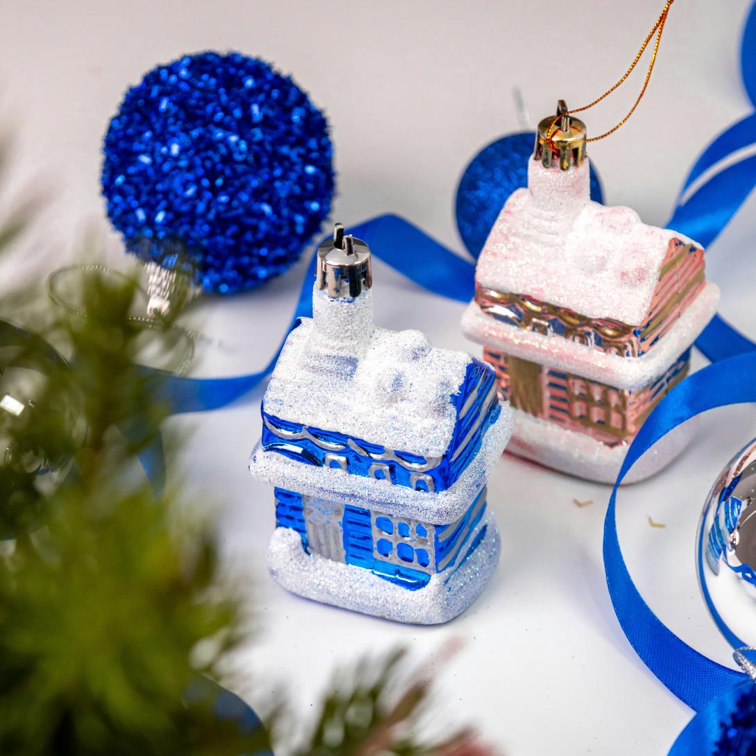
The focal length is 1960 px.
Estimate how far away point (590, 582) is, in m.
0.554
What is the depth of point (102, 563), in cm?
32.3
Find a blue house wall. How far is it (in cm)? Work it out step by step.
Location: (393, 539)
Edge pixels: (277, 522), (471, 551)
Size in pixels = √((471 - 277)² + (551 - 522)²) = 196 px
True size ≈ 5.4 cm
Distance from the camera = focal length × true size / size in pixels = 1960 × 5.4 / 196 = 54.0 cm
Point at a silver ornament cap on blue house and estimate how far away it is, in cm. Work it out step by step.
Location: (344, 265)
Edge pixels: (339, 223), (347, 296)
Size in pixels = √((347 - 339)² + (296 - 223)²) = 73 px
True size ≈ 1.9 cm
Distance from the camera = focal length × true size / size in pixels = 1960 × 1.9 / 73 = 51.0 cm
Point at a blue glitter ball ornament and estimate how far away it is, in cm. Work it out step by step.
Location: (218, 170)
Edge pixels: (148, 73), (288, 265)
Size in pixels = √((288 - 148)² + (265 - 73)²) = 238 px
True size ≈ 7.4 cm
Distance from the camera = focal length × true size / size in pixels = 1960 × 7.4 / 238 = 60.9 cm
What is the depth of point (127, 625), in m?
0.322
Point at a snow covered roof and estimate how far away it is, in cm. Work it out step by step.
Location: (574, 249)
Edge pixels: (496, 221), (657, 277)
Size in pixels = √((657 - 496)² + (277 - 221)²) = 170 px
True size ≈ 4.8 cm
Distance from the camera = focal length × true size / size in pixels = 1960 × 4.8 / 170 = 55.3 cm
